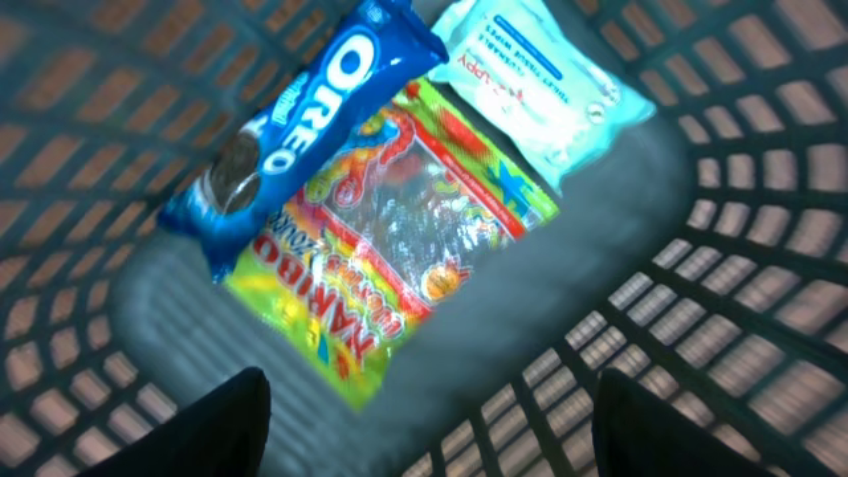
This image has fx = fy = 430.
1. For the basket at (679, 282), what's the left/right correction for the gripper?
140 millimetres right.
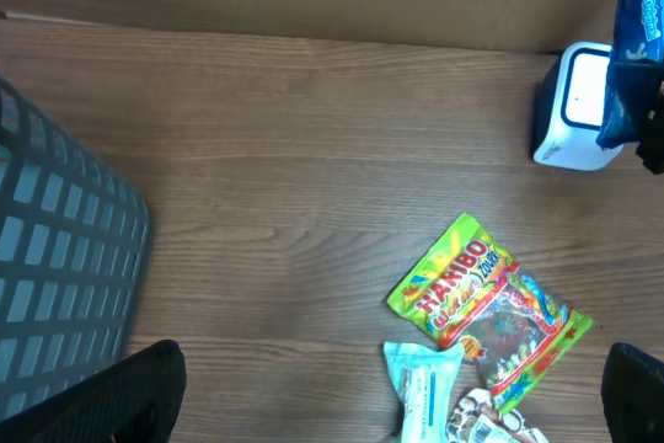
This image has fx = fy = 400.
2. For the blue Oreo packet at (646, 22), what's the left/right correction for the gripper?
208 millimetres right.
